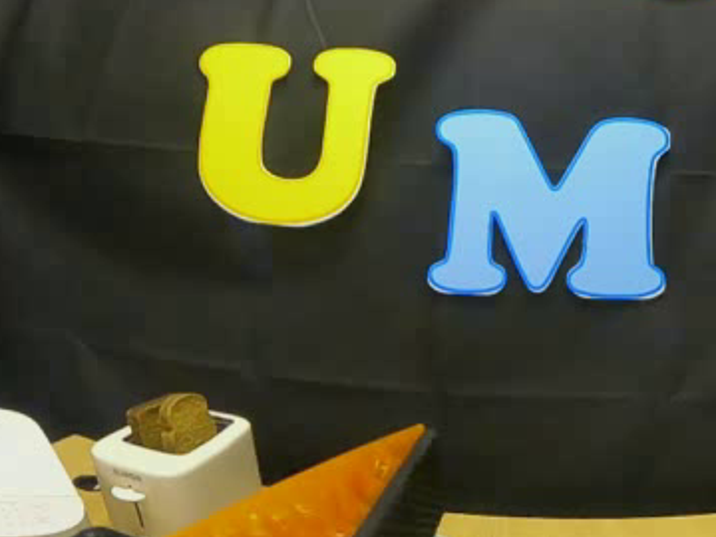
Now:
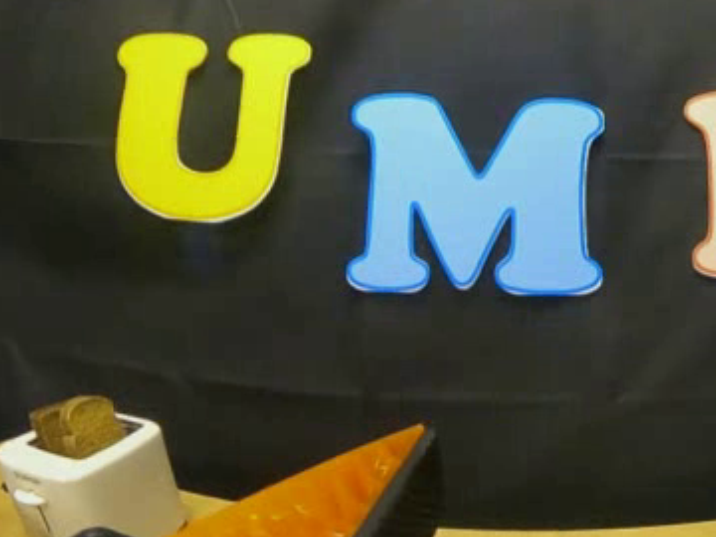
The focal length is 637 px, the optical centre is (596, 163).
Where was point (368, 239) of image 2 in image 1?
[449, 245]
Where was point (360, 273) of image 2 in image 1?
[441, 277]
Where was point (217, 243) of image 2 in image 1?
[296, 246]
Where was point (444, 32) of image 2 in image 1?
[521, 52]
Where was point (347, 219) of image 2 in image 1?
[429, 226]
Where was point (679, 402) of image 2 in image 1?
out of view
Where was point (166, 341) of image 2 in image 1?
[242, 339]
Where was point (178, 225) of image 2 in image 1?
[260, 229]
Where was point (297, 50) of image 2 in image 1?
[381, 65]
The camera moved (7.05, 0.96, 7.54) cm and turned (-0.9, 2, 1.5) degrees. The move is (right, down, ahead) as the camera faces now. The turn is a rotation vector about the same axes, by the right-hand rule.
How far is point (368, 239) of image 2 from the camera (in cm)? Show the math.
In image 1: (449, 245)
Lens distortion: too large to triangulate
Depth ≈ 83.2 cm
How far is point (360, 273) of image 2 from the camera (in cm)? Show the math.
In image 1: (441, 277)
Lens distortion: too large to triangulate
Depth ≈ 82.1 cm
